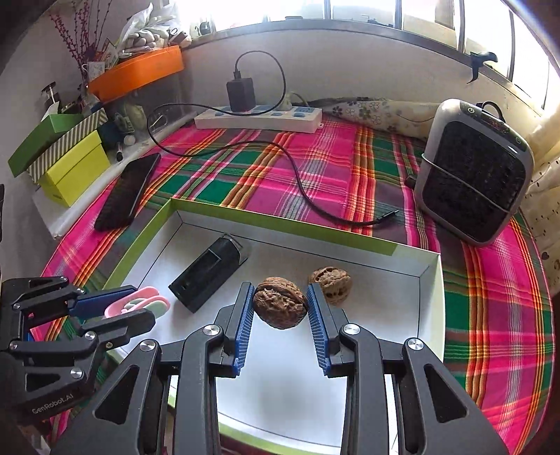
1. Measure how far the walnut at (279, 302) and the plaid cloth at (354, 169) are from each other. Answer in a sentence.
The real-world distance between the walnut at (279, 302) and the plaid cloth at (354, 169) is approximately 21.6 centimeters.
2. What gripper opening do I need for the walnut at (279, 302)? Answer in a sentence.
The estimated width of the walnut at (279, 302) is 2.9 centimeters.
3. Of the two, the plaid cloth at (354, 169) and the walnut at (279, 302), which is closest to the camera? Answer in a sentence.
In this photo, of the plaid cloth at (354, 169) and the walnut at (279, 302), the one closer to the camera is the walnut.
